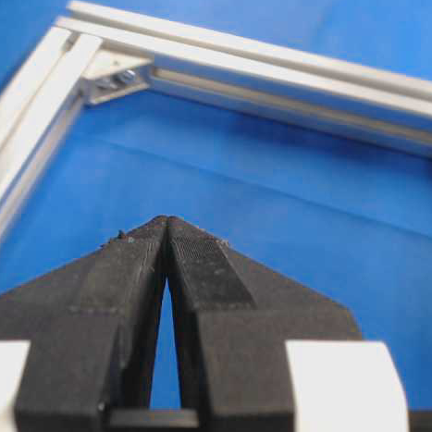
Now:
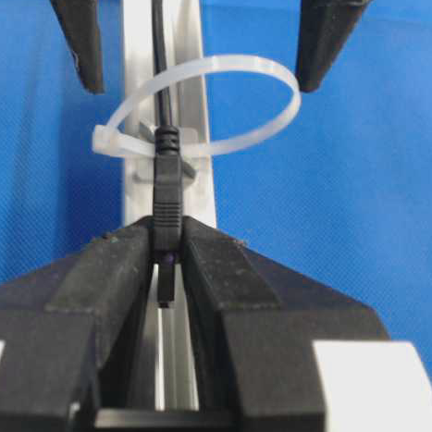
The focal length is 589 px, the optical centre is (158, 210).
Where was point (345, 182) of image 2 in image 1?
out of view
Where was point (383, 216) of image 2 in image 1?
out of view
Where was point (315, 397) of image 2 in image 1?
on the gripper
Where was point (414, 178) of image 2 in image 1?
out of view
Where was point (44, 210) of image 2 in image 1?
out of view
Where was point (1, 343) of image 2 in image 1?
on the gripper
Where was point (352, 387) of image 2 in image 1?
on the gripper
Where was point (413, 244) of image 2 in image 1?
out of view
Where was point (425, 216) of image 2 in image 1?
out of view
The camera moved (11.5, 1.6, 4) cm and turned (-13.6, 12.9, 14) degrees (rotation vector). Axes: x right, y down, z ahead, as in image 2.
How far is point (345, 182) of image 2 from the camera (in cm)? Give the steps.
In image 1: out of view, so can't triangulate
Estimated depth: about 22.6 cm
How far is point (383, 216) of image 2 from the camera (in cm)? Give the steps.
In image 1: out of view, so can't triangulate
Estimated depth: about 22.1 cm
